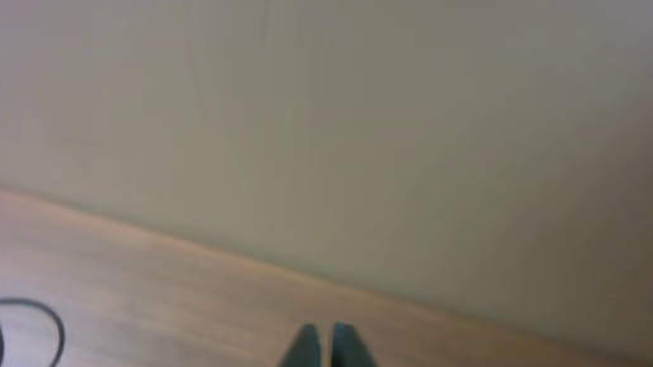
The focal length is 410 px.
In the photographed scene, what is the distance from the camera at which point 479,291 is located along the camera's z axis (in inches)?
24.72

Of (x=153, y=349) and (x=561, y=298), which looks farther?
(x=561, y=298)

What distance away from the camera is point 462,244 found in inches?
23.49

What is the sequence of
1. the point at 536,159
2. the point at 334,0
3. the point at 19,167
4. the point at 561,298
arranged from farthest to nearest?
the point at 19,167 → the point at 561,298 → the point at 536,159 → the point at 334,0

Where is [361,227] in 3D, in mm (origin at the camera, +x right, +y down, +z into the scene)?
(53, 67, 621)

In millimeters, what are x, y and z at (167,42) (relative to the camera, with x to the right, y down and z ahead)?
(-212, -188, 548)

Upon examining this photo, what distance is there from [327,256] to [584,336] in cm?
42.0

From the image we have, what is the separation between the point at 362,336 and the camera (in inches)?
22.48

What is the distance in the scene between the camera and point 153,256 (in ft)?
2.102

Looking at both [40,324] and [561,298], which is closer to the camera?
[40,324]

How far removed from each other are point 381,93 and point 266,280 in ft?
1.087

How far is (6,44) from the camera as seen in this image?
1.946 ft

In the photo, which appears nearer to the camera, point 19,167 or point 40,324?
point 40,324

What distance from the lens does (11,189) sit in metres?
0.727

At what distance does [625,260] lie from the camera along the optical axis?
552mm

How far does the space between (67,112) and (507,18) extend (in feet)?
2.062

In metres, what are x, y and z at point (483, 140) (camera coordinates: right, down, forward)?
(0.201, -0.055, 0.522)

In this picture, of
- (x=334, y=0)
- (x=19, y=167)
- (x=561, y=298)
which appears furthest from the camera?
(x=19, y=167)

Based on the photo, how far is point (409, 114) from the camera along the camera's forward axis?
527mm

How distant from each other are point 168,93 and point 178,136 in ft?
0.212

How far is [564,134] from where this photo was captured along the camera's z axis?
0.497 metres

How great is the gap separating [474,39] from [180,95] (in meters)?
0.393

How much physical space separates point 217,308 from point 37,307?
0.228 meters
